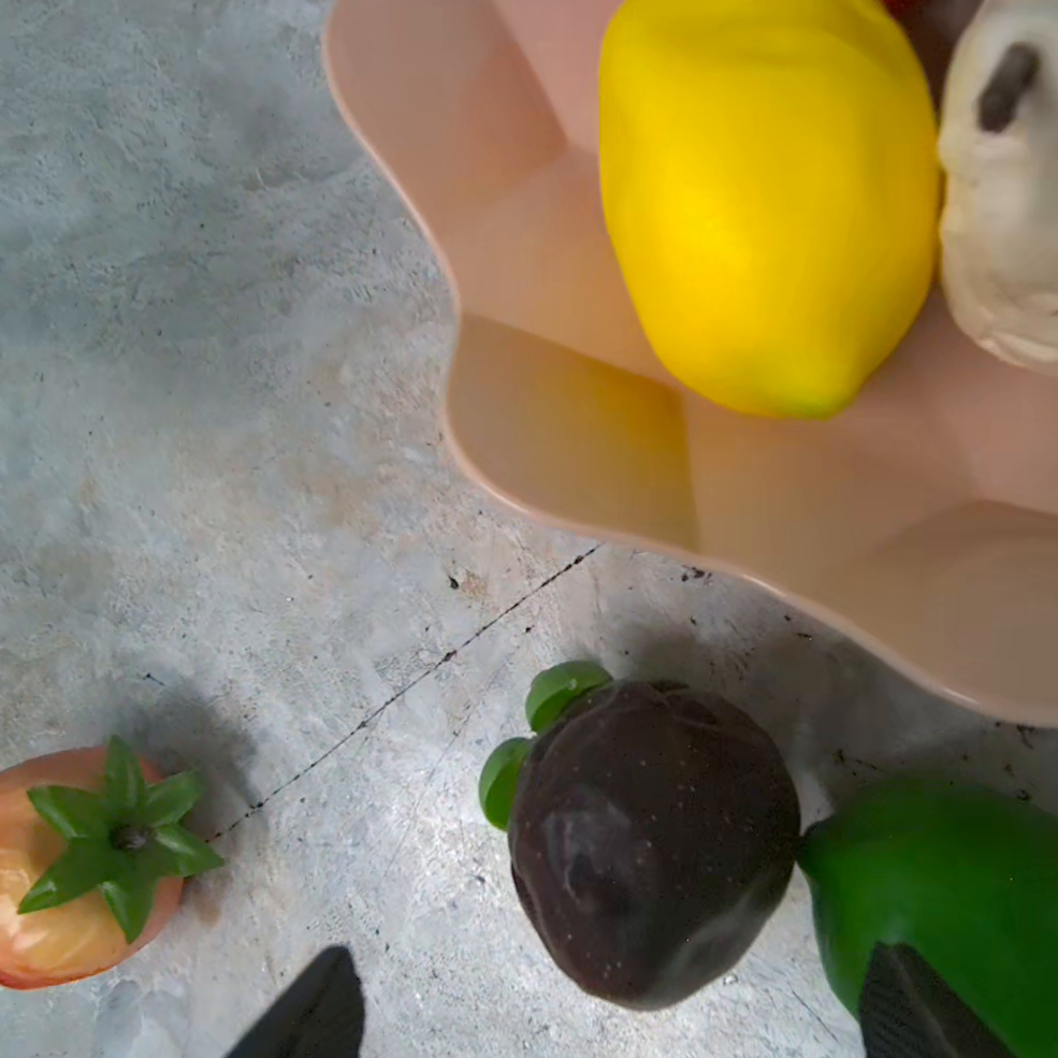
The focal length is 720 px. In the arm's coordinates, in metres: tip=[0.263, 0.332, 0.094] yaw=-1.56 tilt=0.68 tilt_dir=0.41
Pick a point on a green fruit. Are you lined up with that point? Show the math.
Green fruit: at (1011, 943)
Going straight down, the gripper lands at: (655, 916)
Error right in the image ≈ 0.056 m
Error up in the image ≈ -0.003 m
Image right, in the arm's axes = (cos(yaw), sin(yaw)) = (cos(-1.56), sin(-1.56)) = (0.011, -1.000)
Image up, in the arm's axes = (-sin(yaw), cos(yaw)) = (1.000, 0.011)
Move = error right × image right + error up × image up = 0.056 × (0.011, -1.000) + (-0.003) × (1.000, 0.011) = (-0.002, -0.056) m
New position = tip + move = (0.263, 0.332) + (-0.002, -0.056) = (0.261, 0.276) m
Distance to move = √((-0.002)² + (-0.056)²) = 0.056 m
Lined up (within 0.02 m)? 0.056 ≥ 0.02, so no
